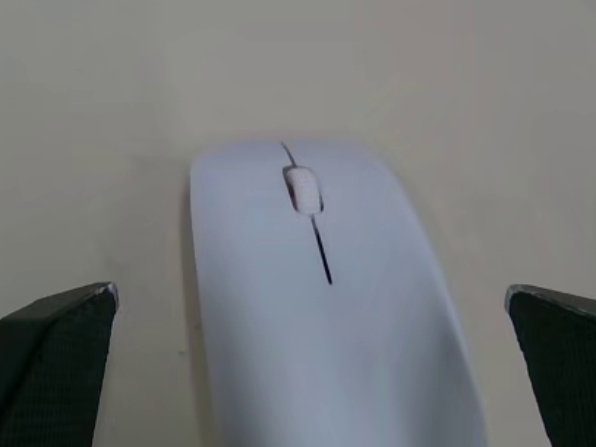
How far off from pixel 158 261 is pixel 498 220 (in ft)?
0.308

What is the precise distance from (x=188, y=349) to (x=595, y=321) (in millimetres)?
79

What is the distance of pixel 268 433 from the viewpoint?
0.104m

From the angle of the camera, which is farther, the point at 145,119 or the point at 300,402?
the point at 145,119

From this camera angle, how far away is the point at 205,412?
0.371 ft

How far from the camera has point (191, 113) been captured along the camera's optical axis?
6.85 inches

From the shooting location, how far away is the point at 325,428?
0.102m

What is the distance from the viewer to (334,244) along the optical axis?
0.136 meters

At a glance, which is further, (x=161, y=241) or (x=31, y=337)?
(x=161, y=241)

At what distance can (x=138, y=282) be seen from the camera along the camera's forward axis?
133 mm

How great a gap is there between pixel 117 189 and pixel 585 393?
11.8 centimetres

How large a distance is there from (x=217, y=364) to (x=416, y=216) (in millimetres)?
67

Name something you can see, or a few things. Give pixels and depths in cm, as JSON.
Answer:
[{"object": "mouse", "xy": [330, 361], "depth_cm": 11.2}]

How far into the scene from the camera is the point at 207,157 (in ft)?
0.520

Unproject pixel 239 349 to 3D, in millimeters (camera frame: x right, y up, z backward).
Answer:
(-12, -26, -117)

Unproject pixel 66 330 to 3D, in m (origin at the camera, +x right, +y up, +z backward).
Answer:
(-0.031, -0.015, -0.076)

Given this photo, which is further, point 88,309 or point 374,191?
point 374,191

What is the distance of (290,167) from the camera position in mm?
154
